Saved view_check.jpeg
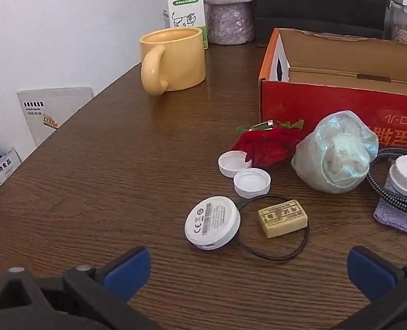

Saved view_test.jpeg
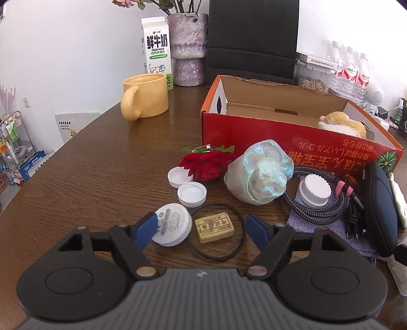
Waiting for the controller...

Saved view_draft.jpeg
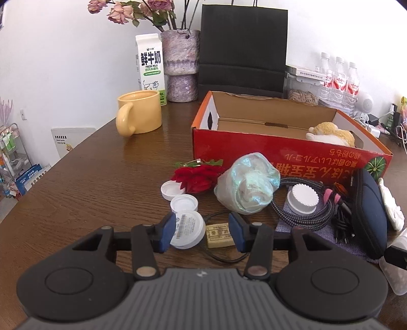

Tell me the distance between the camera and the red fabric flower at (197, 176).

20.7 centimeters

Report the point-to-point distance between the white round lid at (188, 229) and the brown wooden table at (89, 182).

17.9 centimeters

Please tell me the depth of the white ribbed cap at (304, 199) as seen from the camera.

19.5 centimeters

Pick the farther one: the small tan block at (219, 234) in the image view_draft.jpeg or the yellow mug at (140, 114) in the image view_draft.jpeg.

The yellow mug

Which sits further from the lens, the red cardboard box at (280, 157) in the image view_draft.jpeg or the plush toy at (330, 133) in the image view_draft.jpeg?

The plush toy

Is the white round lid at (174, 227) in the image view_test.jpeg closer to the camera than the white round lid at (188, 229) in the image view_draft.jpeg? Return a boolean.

True

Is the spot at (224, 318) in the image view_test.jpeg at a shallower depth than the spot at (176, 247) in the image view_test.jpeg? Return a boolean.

True

